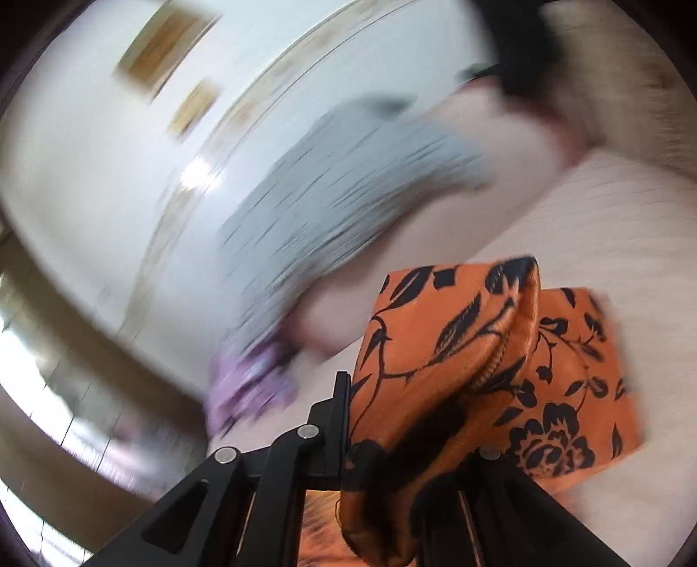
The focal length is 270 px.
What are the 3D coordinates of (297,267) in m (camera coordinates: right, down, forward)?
(-0.095, -0.066, 0.445)

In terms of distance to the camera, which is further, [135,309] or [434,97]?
[135,309]

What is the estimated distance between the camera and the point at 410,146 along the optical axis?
35.4 centimetres

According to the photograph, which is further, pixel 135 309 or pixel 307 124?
pixel 135 309

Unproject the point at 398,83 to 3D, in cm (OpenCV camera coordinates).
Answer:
(11.6, -57.1, 50.2)

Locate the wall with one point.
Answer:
(87, 138)

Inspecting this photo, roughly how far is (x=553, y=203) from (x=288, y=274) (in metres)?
0.492

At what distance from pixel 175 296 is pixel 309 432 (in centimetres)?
103.1

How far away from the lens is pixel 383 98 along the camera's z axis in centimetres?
45.4

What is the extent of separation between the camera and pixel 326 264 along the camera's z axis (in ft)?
1.455

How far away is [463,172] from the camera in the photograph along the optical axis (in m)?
0.366

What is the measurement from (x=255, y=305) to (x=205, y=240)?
432mm

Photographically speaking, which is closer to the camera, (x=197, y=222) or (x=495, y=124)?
(x=495, y=124)

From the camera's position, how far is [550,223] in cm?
33.5

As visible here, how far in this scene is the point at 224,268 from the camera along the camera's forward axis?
57.1 centimetres

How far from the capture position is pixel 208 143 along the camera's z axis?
570 mm

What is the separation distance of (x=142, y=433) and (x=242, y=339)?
32.38 inches

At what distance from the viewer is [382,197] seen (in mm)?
384
